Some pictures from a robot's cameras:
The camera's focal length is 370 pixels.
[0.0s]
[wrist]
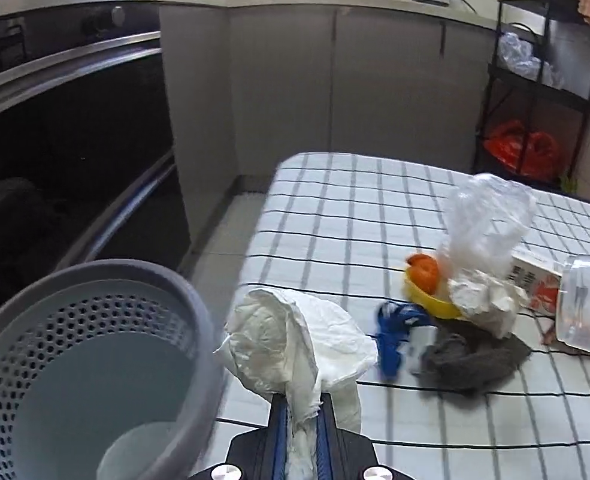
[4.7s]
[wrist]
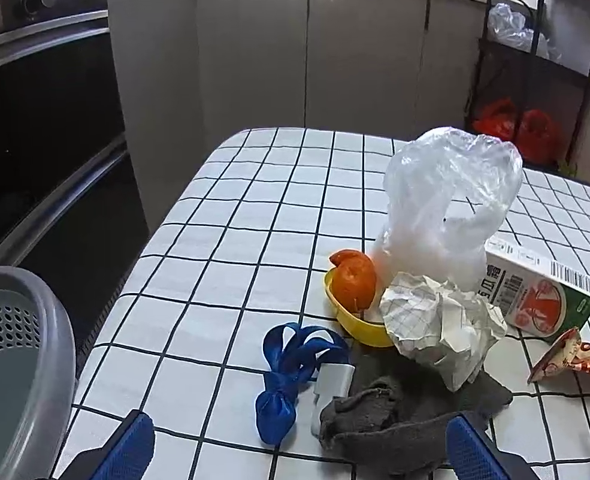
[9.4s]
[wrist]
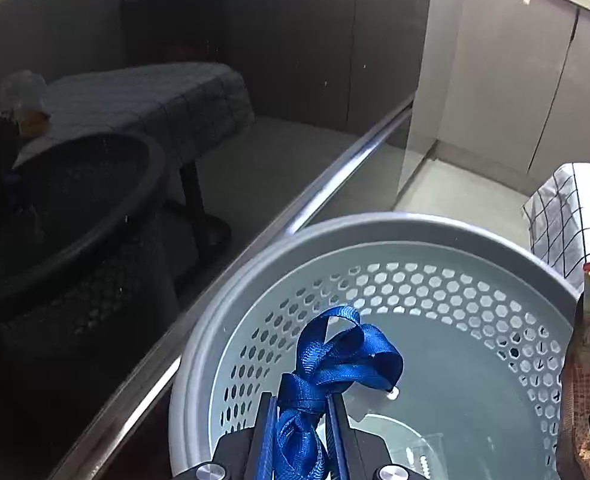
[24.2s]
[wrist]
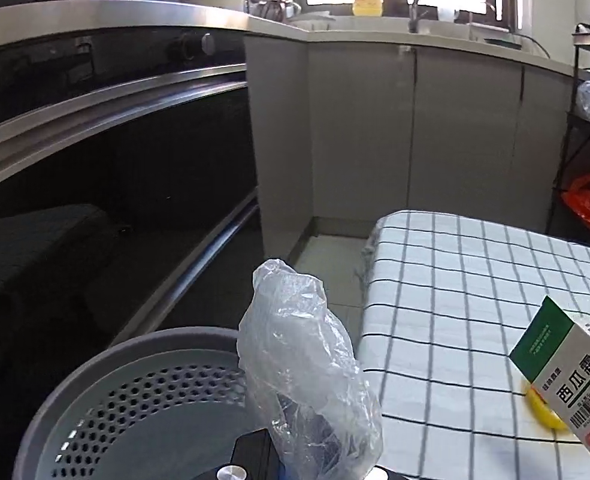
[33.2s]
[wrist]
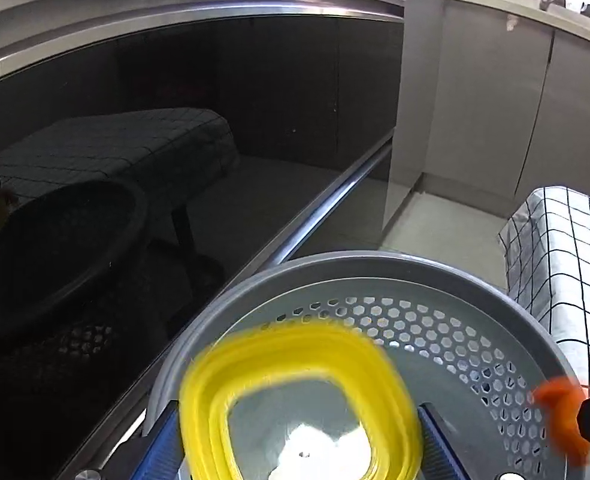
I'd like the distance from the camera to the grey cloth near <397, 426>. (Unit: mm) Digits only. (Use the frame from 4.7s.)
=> 129
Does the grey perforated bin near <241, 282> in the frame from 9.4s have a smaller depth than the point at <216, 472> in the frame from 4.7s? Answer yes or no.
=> No
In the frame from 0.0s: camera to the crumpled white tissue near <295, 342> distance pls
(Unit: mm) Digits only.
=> 124
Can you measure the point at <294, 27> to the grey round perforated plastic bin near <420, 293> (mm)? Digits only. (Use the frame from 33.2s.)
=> 285
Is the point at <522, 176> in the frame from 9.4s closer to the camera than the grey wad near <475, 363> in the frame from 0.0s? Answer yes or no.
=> No
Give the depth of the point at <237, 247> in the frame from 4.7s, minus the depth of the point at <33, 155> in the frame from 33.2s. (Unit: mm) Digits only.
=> 138
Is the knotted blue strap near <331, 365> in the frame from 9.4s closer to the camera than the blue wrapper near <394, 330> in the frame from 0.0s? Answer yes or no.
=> Yes
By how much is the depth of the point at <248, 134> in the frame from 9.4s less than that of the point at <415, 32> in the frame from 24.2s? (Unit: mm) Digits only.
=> 1079
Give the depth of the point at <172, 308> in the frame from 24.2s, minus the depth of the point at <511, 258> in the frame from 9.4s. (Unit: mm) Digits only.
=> 337
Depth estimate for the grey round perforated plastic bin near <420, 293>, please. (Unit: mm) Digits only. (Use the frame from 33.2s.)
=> 275
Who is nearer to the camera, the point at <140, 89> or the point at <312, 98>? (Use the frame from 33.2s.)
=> point at <140, 89>
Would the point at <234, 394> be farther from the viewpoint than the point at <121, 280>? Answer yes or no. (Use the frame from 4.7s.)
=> No
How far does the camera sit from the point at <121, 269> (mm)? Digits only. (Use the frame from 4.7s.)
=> 791
